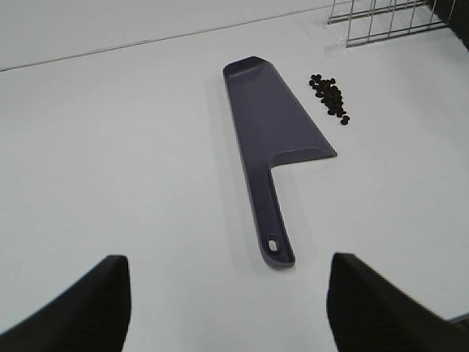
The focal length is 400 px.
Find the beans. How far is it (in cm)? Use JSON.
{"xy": [331, 95], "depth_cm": 55.9}
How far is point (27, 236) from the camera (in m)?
0.442
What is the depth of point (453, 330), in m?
0.079
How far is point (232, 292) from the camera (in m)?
0.387
